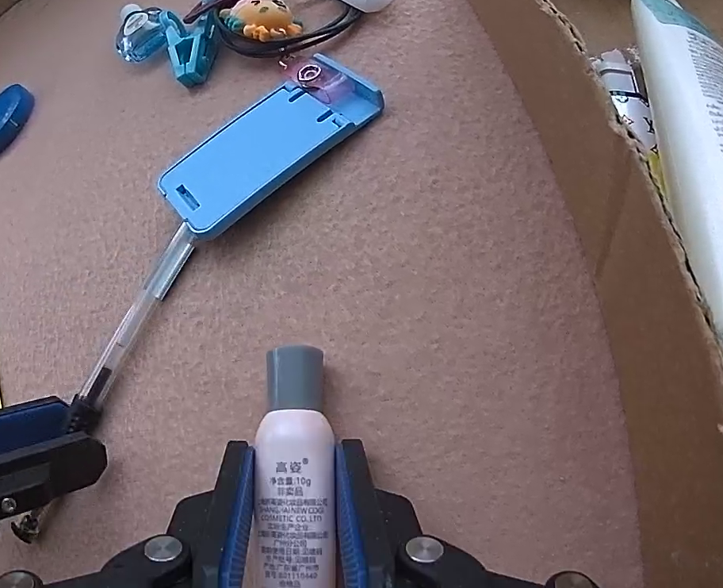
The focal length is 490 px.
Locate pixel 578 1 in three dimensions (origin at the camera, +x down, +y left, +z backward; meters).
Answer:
(-0.113, -0.087, -0.151)

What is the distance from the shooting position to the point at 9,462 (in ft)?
0.341

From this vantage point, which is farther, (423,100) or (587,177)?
(423,100)

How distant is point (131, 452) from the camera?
0.142m

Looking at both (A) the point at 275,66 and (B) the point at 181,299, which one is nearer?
(B) the point at 181,299

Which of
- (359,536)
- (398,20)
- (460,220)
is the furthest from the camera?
(398,20)

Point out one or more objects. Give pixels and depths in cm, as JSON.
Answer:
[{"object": "open cardboard box", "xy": [592, 136], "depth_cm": 8.6}, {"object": "small bottle", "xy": [294, 493], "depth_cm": 10.6}]

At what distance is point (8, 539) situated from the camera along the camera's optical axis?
0.467ft

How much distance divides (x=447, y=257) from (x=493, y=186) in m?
0.027

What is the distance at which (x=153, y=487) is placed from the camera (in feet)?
0.445

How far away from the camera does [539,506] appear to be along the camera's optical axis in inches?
4.32

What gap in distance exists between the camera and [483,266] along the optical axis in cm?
13.4

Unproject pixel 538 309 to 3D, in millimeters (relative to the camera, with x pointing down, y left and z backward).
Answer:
(3, -48, -127)

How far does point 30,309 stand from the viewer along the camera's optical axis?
17.6cm

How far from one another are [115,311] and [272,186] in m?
0.074

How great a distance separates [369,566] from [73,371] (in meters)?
0.140

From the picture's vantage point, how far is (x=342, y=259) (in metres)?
0.146

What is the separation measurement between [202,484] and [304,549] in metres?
0.047
